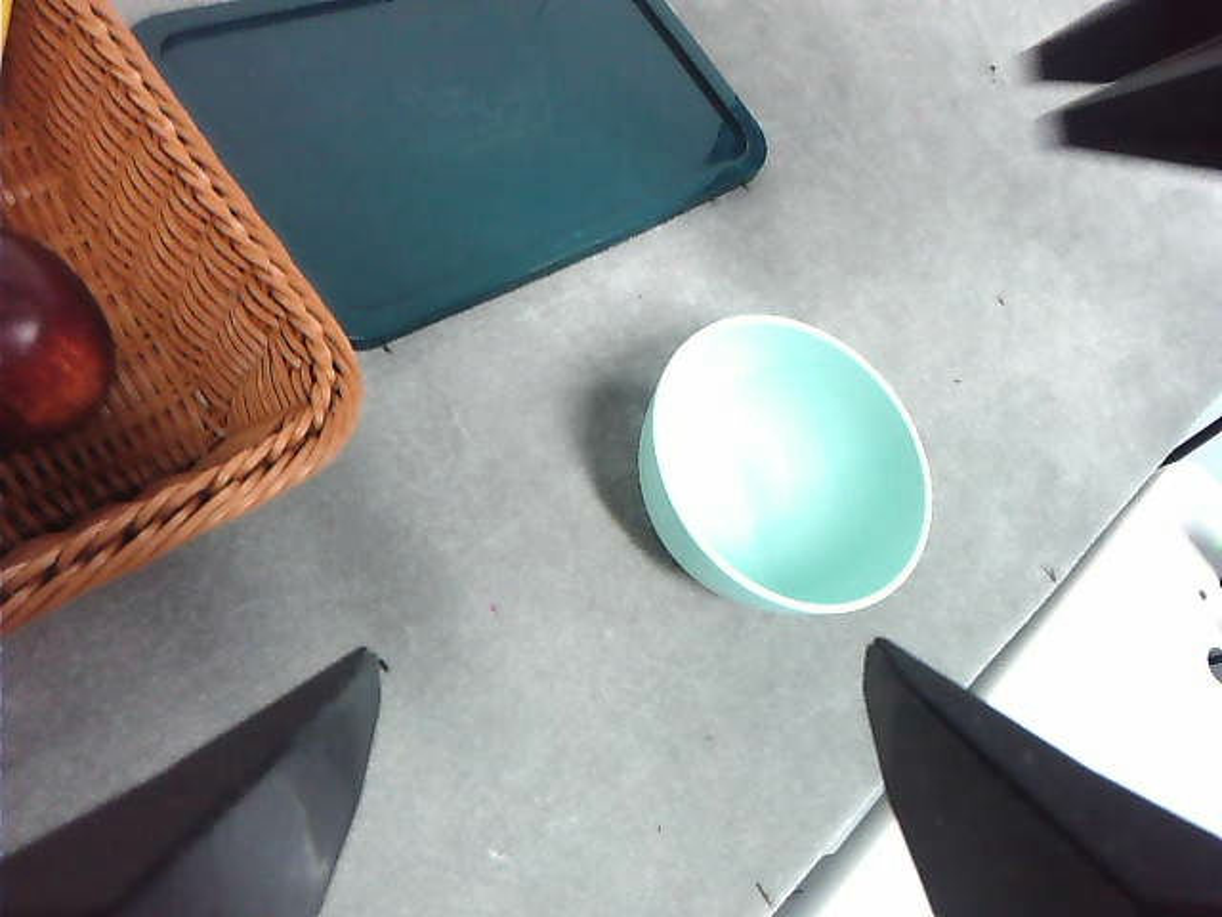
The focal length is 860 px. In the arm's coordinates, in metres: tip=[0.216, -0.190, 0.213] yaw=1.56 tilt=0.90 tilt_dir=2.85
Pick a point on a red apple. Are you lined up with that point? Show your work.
Red apple: at (58, 344)
Where the gripper would land if lowered straight down: (434, 817)
Offset right in the picture ~ -0.123 m
Offset up in the picture ~ 0.109 m
Picture right, in the arm's axes = (cos(yaw), sin(yaw)) = (cos(1.56), sin(1.56)) = (0.011, 1.000)
Picture up, in the arm's axes = (-sin(yaw), cos(yaw)) = (-1.000, 0.011)
Move = offset right * picture right + offset up * picture up = -0.123 * (0.011, 1.000) + 0.109 * (-1.000, 0.011) = (-0.110, -0.122) m
Goal = tip + move = (0.216, -0.190) + (-0.110, -0.122) = (0.106, -0.312) m
Length of the move = sqrt((-0.110)**2 + (-0.122)**2) = 0.164 m
Lined up (within 0.02 m)? 0.164 >= 0.02, so no
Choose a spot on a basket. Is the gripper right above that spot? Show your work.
Basket: at (235, 396)
Where the gripper would land if lowered straight down: (434, 817)
Offset right in the picture ~ -0.082 m
Offset up in the picture ~ 0.122 m
Picture right, in the arm's axes = (cos(yaw), sin(yaw)) = (cos(1.56), sin(1.56)) = (0.011, 1.000)
Picture up, in the arm's axes = (-sin(yaw), cos(yaw)) = (-1.000, 0.011)
Move = offset right * picture right + offset up * picture up = -0.082 * (0.011, 1.000) + 0.122 * (-1.000, 0.011) = (-0.123, -0.081) m
Goal = tip + move = (0.216, -0.190) + (-0.123, -0.081) = (0.093, -0.271) m
Length of the move = sqrt((-0.123)**2 + (-0.081)**2) = 0.147 m
Lined up (within 0.02 m)? 0.147 >= 0.02, so no
